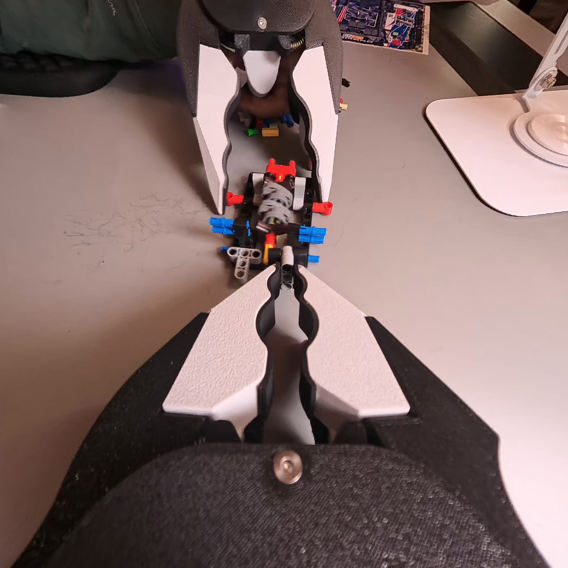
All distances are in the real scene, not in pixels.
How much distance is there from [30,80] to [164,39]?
0.149m

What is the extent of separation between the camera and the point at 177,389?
0.068 metres

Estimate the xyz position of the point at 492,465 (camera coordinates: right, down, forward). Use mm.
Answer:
(44, 39, 52)

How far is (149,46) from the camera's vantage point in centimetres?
26.1

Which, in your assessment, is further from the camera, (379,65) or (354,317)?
(379,65)

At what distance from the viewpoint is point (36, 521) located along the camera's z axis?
12.0 centimetres

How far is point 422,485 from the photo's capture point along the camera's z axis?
0.149ft

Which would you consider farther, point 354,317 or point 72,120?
point 72,120

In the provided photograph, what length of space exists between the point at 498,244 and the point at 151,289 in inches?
10.45

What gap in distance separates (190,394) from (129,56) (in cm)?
37.0

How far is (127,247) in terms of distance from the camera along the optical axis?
0.634 feet

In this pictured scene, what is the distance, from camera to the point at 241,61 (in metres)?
0.196

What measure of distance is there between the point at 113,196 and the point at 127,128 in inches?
3.61

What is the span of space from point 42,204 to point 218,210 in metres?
0.147

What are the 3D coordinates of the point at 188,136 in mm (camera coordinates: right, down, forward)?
(-94, -144, 254)

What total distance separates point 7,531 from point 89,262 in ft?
0.489

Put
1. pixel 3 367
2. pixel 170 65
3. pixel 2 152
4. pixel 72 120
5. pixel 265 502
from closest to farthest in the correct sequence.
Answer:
pixel 265 502 → pixel 3 367 → pixel 2 152 → pixel 72 120 → pixel 170 65

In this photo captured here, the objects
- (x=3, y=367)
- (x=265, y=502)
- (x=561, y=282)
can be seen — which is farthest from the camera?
(x=561, y=282)

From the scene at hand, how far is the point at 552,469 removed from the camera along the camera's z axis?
0.129 metres

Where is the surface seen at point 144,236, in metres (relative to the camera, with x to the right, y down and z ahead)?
(-0.108, -0.036, 0.198)

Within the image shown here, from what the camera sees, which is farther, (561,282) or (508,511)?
(561,282)

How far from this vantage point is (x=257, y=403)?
0.070 meters

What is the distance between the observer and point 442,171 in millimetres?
235
